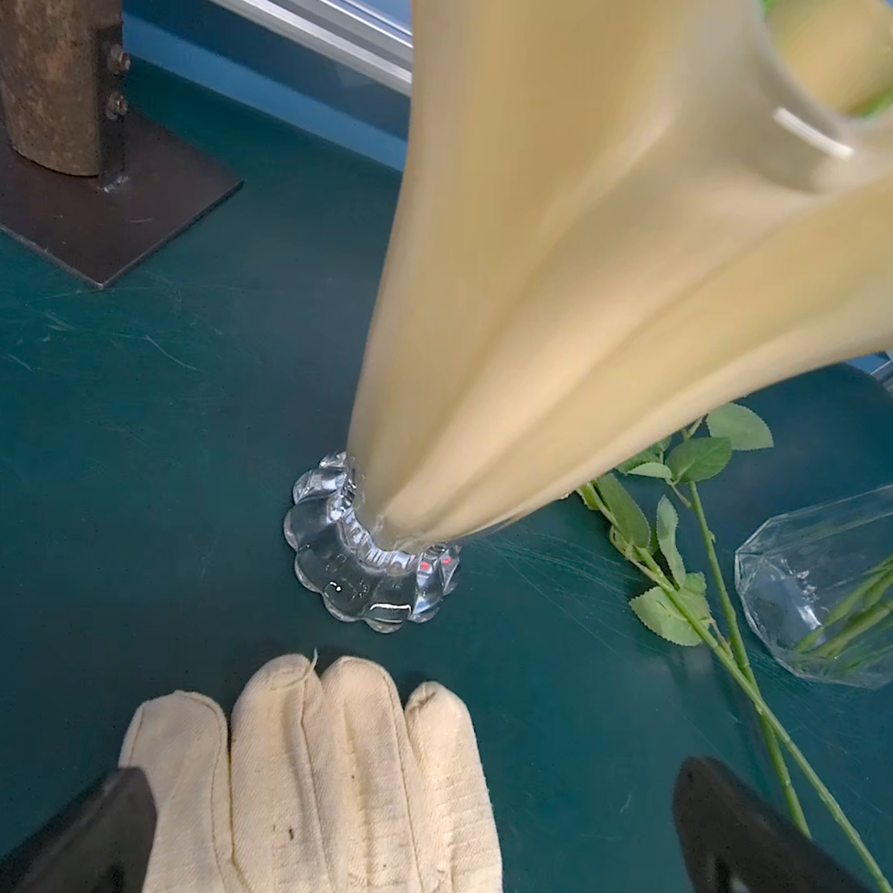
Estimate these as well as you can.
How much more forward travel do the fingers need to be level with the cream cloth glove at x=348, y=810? ~55 mm
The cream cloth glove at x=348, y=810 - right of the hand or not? no
